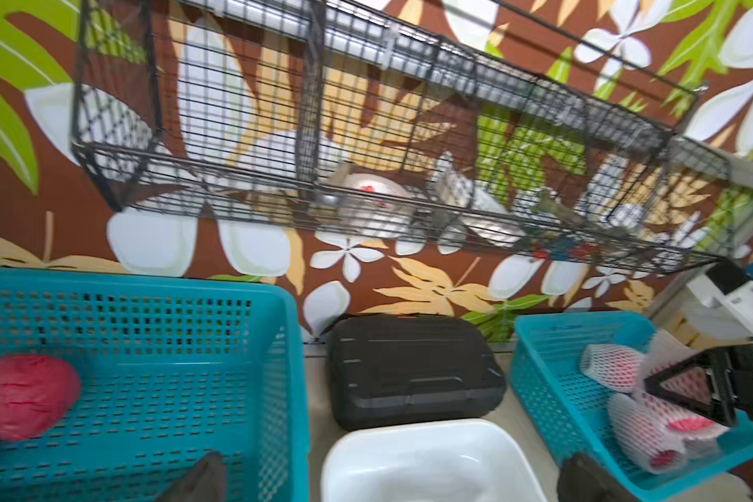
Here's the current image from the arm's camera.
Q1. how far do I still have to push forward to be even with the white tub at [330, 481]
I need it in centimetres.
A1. 16.3 centimeters.

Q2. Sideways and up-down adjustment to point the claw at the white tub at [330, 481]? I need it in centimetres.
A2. 6.4 centimeters left; 24.1 centimeters down.

